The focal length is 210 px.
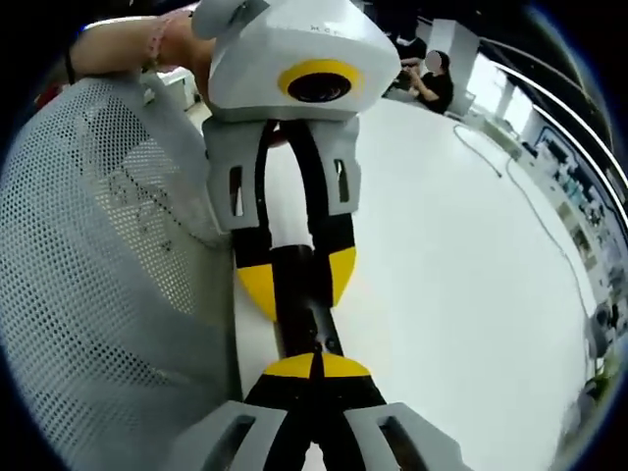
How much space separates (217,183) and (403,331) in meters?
0.169

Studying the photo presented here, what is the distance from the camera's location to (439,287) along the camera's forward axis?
6.88 inches

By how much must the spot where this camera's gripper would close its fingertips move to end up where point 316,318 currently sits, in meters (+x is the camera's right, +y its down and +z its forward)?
(-0.010, -0.010, 0.013)

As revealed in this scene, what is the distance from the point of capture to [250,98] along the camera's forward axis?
65mm

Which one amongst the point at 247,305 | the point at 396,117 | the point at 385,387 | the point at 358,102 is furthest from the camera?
the point at 396,117

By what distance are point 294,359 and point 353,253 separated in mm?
77

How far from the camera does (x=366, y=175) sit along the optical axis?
0.868ft

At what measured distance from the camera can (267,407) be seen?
0.054 metres

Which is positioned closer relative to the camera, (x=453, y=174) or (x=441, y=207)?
(x=441, y=207)

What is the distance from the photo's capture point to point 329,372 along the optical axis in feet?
0.270

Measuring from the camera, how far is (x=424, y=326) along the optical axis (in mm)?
153

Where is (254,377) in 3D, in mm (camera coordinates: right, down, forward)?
(-42, 88, 124)

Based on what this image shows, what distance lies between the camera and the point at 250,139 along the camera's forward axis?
94 mm

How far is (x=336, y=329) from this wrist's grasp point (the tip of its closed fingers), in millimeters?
14

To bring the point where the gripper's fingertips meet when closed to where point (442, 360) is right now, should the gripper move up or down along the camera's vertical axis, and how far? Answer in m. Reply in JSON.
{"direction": "down", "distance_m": 0.036}

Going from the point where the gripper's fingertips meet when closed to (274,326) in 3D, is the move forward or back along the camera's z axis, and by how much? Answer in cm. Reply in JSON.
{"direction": "forward", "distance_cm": 2.0}

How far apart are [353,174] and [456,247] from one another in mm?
172

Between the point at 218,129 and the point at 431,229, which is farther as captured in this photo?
the point at 431,229

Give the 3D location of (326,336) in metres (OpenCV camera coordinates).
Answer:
(0.008, 0.056, 0.134)

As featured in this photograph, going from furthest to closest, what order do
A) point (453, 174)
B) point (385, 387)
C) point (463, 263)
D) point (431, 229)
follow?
point (453, 174) → point (431, 229) → point (463, 263) → point (385, 387)

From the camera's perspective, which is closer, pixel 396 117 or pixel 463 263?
pixel 463 263

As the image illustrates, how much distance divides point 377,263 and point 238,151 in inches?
5.81

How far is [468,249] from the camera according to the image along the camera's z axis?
207 millimetres

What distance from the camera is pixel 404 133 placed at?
0.389 m

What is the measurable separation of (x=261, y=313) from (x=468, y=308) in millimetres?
197

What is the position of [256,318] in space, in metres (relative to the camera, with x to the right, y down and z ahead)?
(-0.044, 0.050, 0.150)

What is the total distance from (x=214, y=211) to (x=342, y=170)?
0.080 metres
